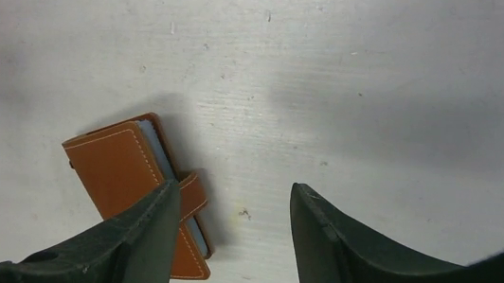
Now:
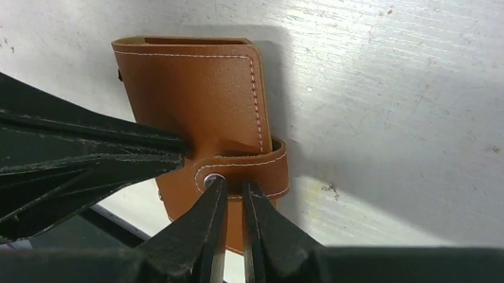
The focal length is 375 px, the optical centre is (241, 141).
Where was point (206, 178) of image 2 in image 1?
moved
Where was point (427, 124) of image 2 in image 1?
[288, 155]
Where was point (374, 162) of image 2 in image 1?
[266, 186]
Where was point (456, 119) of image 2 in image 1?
[301, 149]
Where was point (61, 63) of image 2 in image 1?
[26, 162]
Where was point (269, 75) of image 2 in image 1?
[191, 143]
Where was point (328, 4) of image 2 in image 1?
[218, 96]
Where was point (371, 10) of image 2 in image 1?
[242, 96]
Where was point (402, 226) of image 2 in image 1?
hidden
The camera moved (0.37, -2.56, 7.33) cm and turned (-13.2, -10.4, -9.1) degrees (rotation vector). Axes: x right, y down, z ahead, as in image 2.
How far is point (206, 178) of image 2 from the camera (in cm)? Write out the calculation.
Match in image 1: it moved, so can't triangulate
Estimated depth: about 15.5 cm
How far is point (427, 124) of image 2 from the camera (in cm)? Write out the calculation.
Match in image 1: (288, 155)
Lens distortion: small
With the camera's turn undone = (288, 155) rotated by (13.2, 10.4, 9.1) degrees = (365, 80)
Disparity in x = 365 - 427 = -62 px
Pixels from centre = 365 - 241 = 124 px
Depth = (focal length * move right - pixels from centre * move ahead) / disparity = (375 * 0.37 - 124 * 7.33) / (-62) = (138.75 - 908.92) / (-62) = -770.17 / (-62) = 12.4 cm
